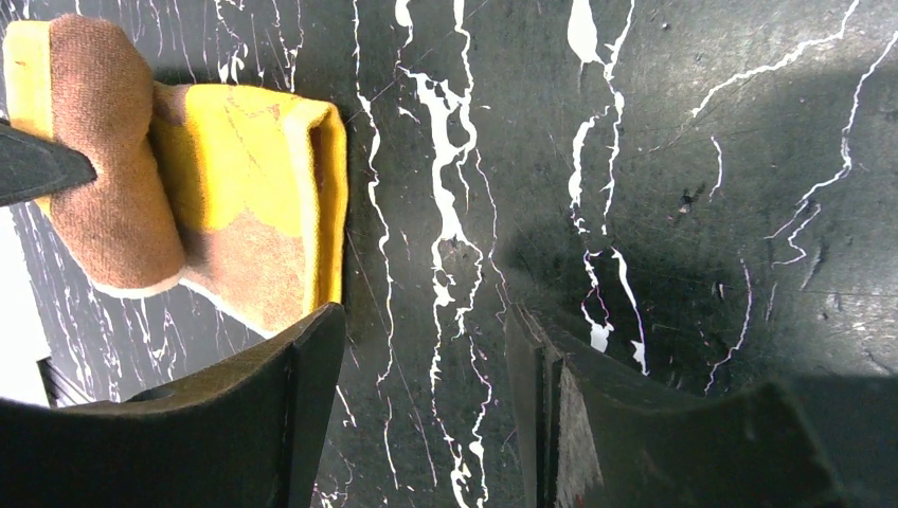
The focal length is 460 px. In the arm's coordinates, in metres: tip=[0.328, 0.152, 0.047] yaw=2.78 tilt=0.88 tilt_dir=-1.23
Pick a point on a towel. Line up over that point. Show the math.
Towel: at (210, 211)
Spot straight below the gripper: (481, 286)
Error right in the image ≈ -0.173 m
Error up in the image ≈ 0.016 m
Image right, in the arm's axes = (cos(yaw), sin(yaw)) = (cos(2.78), sin(2.78)) = (-0.935, 0.354)
Image up, in the arm's axes = (-sin(yaw), cos(yaw)) = (-0.354, -0.935)
Move = error right · image right + error up · image up = -0.173 · (-0.935, 0.354) + 0.016 · (-0.354, -0.935) = (0.156, -0.076) m
Goal = tip + move = (0.328, 0.152) + (0.156, -0.076) = (0.484, 0.076) m
Distance to move = √(0.156² + (-0.076)²) = 0.174 m
Already lined up (within 0.02 m)? 0.174 ≥ 0.02, so no
